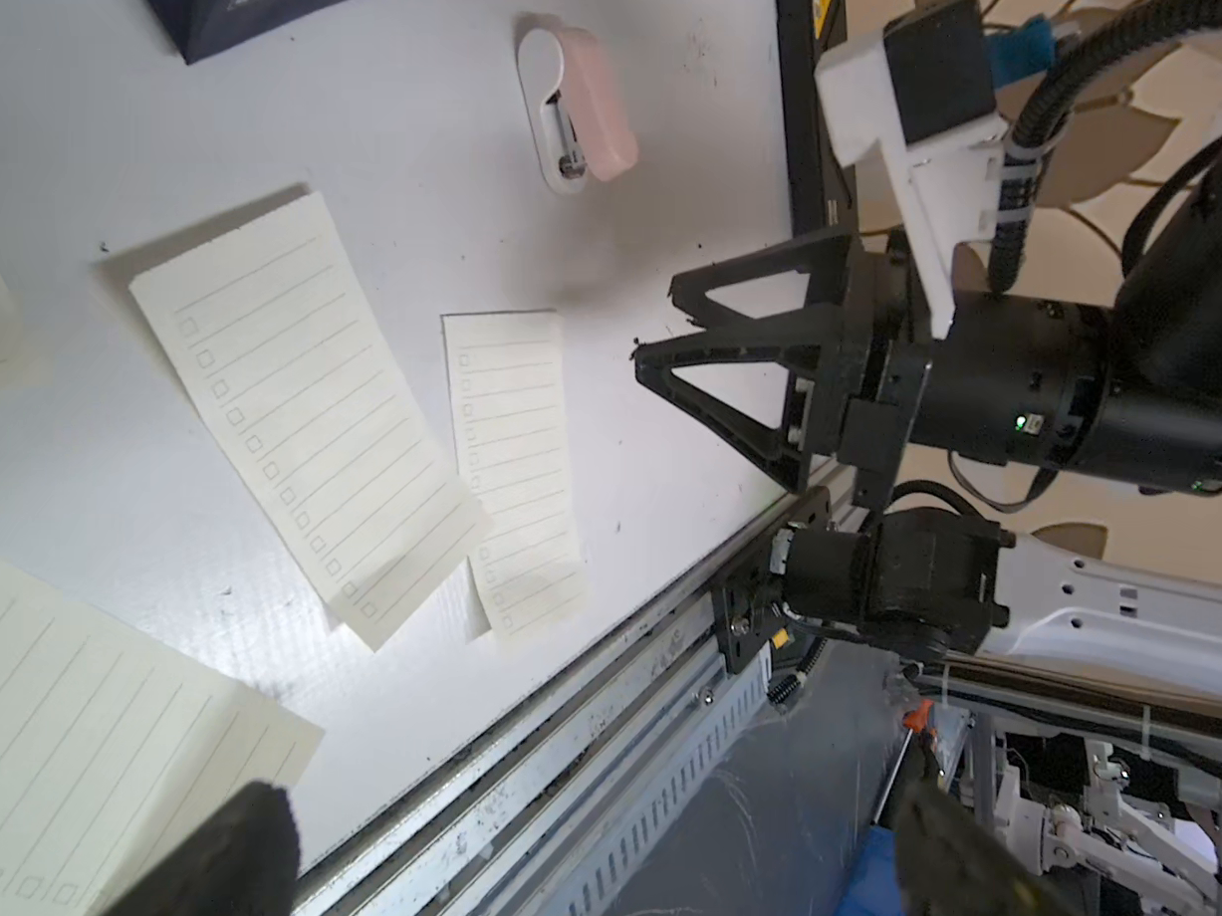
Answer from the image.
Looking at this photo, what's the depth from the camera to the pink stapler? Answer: 0.299 m
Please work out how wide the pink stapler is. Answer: 0.042 m
